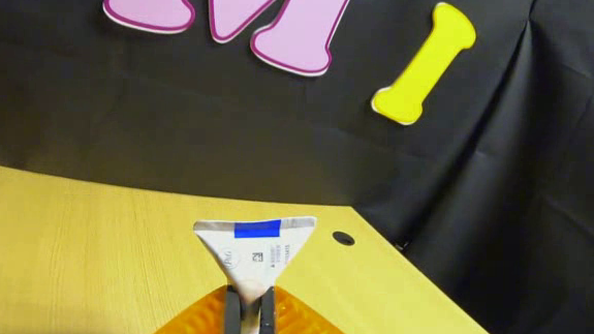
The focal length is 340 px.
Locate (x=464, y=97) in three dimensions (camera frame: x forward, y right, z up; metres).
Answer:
(0.754, 0.433, 0.190)

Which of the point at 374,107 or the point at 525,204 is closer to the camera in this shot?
the point at 374,107

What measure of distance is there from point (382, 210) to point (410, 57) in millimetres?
466

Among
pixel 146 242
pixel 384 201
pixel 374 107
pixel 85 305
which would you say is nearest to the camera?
pixel 85 305

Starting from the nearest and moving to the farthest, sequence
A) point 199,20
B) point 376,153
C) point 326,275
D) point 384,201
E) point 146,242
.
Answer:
1. point 199,20
2. point 146,242
3. point 326,275
4. point 376,153
5. point 384,201

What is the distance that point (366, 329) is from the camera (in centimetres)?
43.7

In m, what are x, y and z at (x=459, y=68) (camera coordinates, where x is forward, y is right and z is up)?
(0.677, 0.386, 0.249)

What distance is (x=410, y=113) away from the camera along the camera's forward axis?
68.7 cm

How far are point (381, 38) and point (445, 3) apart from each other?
0.191 m

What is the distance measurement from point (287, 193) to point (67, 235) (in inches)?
16.86

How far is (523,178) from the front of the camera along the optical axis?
76.0 cm

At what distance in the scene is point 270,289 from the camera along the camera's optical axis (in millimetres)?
135

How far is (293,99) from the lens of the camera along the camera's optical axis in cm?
52.9

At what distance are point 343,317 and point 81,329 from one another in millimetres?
353

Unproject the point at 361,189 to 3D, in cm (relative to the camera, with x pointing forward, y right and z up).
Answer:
(78.3, 15.4, -6.3)

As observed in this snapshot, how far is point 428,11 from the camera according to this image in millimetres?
533

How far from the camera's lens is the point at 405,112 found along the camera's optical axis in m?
0.674

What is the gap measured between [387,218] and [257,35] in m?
0.670

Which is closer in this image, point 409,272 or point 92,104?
point 92,104

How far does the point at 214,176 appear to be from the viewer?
565mm

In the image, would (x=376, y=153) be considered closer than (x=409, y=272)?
No

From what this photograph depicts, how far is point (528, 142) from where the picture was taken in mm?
758

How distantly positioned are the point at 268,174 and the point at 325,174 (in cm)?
13.4
